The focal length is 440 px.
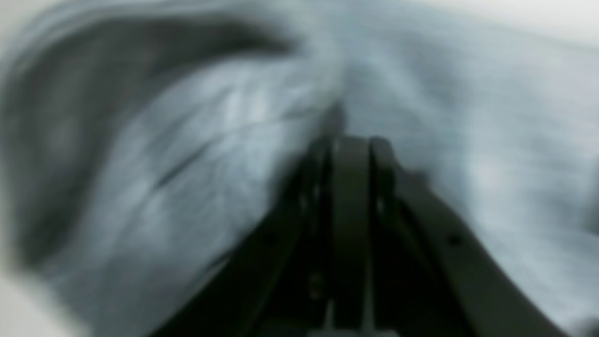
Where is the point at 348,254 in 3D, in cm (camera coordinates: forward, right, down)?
(8.8, 1.0, 1.8)

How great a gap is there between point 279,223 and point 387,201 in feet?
0.08

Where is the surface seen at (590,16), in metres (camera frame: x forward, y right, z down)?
(0.121, 0.085, -0.044)

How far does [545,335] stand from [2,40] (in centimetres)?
21.4

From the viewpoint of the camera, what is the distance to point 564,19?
12.3cm

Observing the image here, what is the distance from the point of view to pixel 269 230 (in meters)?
0.09

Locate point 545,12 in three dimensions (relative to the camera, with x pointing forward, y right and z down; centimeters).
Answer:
(12.5, 7.3, -4.6)

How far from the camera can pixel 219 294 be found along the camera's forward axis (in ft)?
0.24

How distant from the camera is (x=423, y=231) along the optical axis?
82 mm

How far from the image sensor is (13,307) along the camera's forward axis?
0.20m

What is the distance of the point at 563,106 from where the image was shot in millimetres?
115

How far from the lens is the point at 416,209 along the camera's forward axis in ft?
0.29

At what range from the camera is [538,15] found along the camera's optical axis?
125 mm

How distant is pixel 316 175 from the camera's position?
9.9 cm
